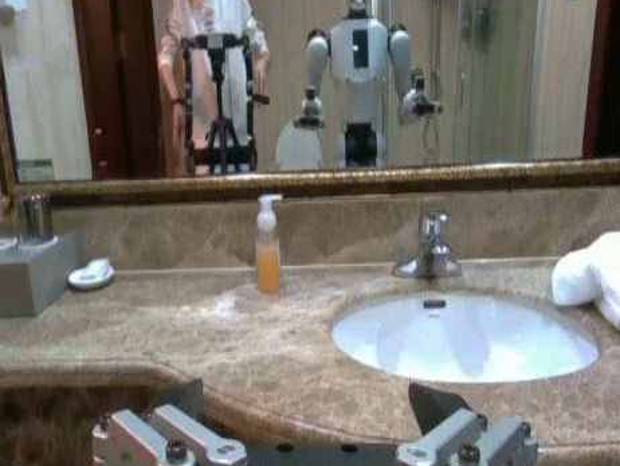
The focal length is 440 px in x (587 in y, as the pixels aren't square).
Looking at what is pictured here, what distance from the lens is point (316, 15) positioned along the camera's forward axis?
113.75 inches

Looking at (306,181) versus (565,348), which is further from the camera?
(306,181)

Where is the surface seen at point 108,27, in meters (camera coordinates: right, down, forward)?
(-0.954, -0.726, 2.017)

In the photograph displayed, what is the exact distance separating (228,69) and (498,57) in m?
1.954

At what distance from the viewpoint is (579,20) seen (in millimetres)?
2131

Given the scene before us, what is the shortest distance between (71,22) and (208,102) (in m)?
0.611

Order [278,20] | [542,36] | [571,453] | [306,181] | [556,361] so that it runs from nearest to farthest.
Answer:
1. [571,453]
2. [556,361]
3. [306,181]
4. [542,36]
5. [278,20]

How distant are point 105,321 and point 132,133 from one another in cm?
152.3

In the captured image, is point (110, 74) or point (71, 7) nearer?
point (71, 7)

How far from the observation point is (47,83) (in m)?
1.246

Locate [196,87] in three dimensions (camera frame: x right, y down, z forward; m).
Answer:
(-0.493, -0.468, 1.869)

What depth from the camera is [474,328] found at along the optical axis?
79.8cm

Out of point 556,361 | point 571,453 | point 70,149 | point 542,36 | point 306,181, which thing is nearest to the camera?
point 571,453

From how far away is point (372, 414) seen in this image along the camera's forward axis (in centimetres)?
52.9

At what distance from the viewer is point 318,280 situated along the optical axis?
35.80 inches

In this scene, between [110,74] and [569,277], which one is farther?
[110,74]

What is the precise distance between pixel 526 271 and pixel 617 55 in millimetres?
1465

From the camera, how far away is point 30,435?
27.13 inches

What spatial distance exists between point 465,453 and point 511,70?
3.058 m

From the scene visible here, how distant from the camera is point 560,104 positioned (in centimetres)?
229.2

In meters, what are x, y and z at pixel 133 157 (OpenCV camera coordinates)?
(-0.884, -0.282, 2.136)

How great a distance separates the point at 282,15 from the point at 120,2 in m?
1.230

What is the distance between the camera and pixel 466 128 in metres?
3.039
